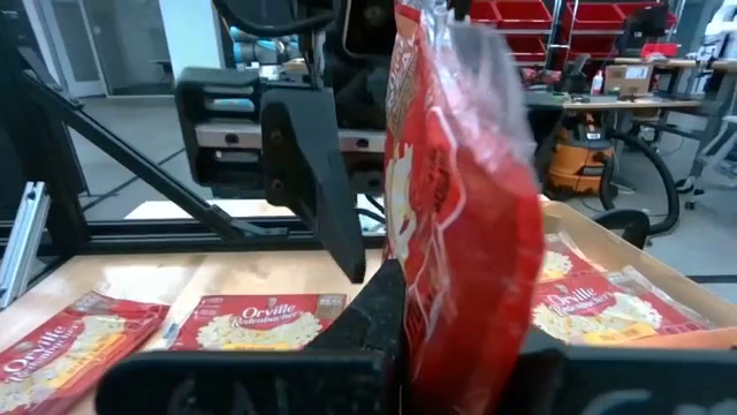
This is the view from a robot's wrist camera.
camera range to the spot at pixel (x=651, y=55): 125.4 inches
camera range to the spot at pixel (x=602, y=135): 108.2 inches
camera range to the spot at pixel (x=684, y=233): 90.4 inches
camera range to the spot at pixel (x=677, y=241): 86.8 inches
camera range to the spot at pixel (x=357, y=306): 2.9 inches
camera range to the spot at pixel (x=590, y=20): 140.9 inches
